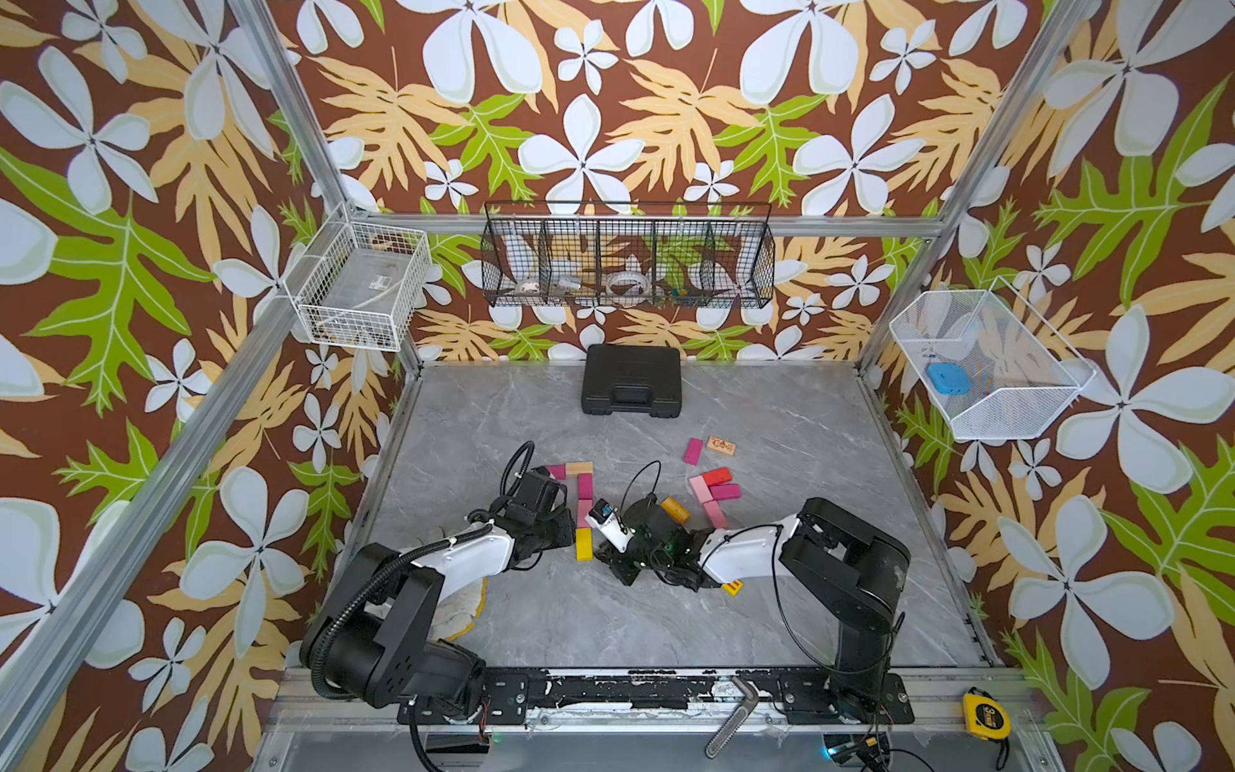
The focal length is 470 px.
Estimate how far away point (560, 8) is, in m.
0.693
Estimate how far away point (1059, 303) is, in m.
0.707
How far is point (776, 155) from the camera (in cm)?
86.0
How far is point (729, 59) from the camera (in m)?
0.742
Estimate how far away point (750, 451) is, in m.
1.065
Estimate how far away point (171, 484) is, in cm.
53.8
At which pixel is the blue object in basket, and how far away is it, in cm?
(945, 379), 83.7 cm
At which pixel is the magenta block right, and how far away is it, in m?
(718, 491), 1.002 m
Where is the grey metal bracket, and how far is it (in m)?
(724, 736), 0.717 m
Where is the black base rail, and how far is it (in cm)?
(506, 697), 75.4 cm
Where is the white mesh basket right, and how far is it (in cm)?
(995, 369), 83.0 cm
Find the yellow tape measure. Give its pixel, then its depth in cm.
(984, 717), 72.1 cm
